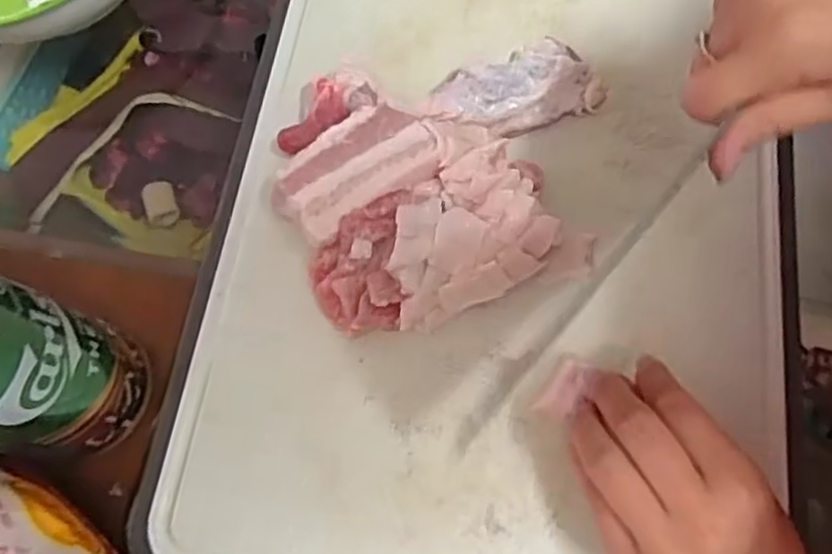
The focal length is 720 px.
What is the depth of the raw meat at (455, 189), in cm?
37.2
